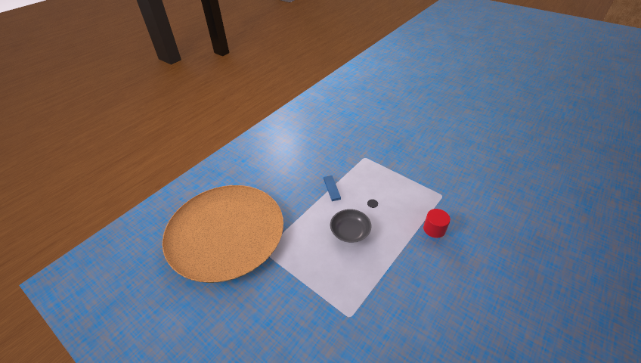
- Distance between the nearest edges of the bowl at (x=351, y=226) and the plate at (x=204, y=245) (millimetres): 95 mm
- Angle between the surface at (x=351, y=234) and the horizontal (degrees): 1 degree
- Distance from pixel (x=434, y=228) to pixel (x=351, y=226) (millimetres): 163 mm
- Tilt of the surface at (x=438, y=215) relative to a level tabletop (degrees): 0 degrees
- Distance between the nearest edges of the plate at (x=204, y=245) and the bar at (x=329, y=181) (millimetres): 116 mm
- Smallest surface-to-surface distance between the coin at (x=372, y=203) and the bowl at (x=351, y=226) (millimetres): 41 mm
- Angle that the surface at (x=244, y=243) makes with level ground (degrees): 0 degrees
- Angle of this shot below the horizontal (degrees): 45 degrees
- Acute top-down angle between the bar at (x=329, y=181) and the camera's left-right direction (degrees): 76 degrees
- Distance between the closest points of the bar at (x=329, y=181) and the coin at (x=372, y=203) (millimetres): 59 mm
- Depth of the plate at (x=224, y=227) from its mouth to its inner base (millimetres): 15 mm
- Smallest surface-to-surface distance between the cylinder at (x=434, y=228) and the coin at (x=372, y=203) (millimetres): 105 mm
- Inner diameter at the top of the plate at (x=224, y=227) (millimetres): 237 mm
